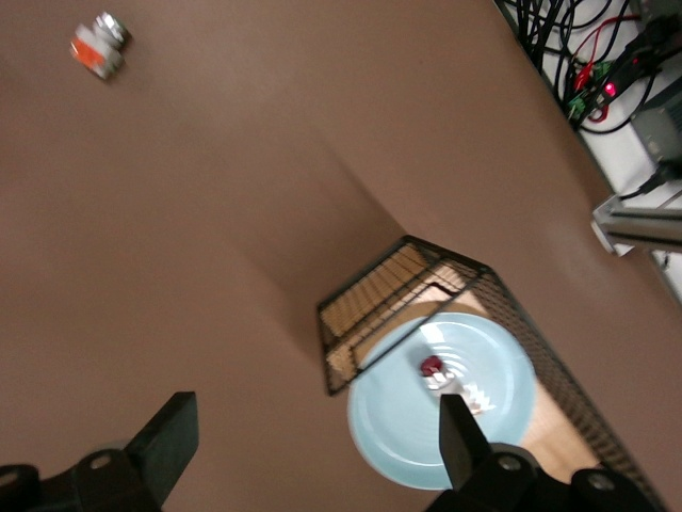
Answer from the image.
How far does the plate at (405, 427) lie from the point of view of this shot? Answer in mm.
The camera is 416 mm from the plate at (405, 427).
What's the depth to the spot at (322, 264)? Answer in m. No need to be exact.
0.55 m from the camera.
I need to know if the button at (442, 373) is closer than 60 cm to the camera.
Yes
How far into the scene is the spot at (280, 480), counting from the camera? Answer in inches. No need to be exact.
Around 23 in.
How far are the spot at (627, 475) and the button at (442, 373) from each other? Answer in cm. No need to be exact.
My estimate is 23 cm.
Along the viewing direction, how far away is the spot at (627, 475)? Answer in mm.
Maybe 428 mm.
